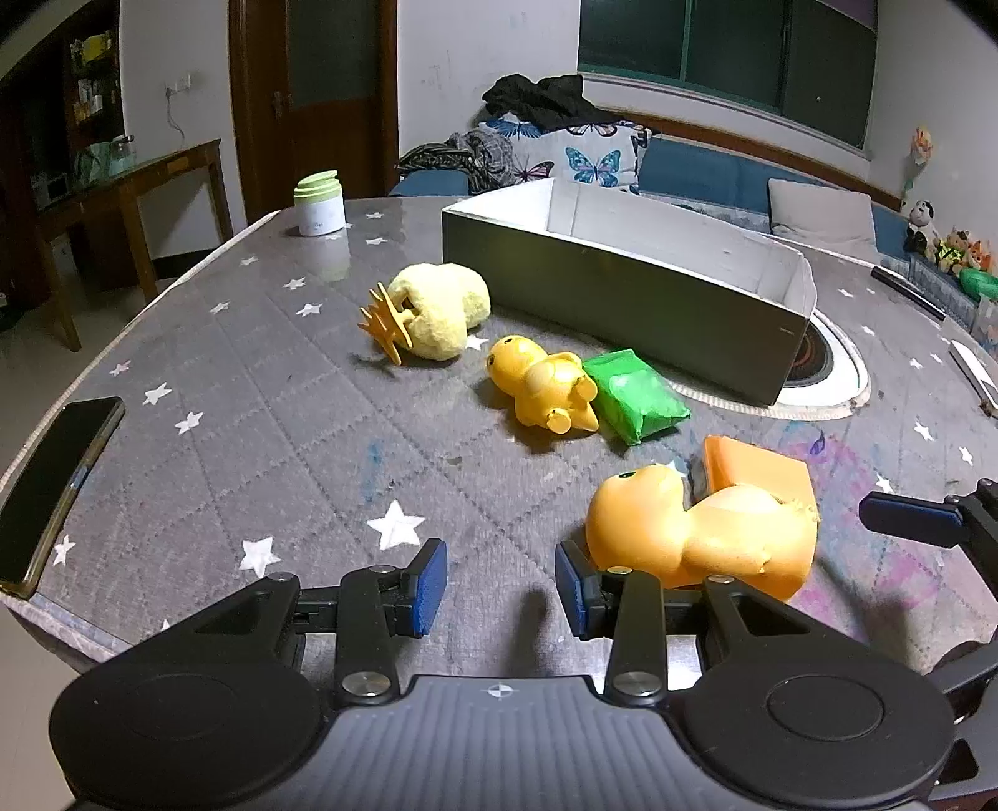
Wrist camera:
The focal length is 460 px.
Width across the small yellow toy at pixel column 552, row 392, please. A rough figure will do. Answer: I'd put it at 38 mm.
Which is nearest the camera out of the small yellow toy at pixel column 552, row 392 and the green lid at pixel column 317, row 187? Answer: That would be the small yellow toy.
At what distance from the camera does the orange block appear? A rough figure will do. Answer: Depth: 206 mm.
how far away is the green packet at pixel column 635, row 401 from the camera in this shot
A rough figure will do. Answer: Somewhere near 235 mm.
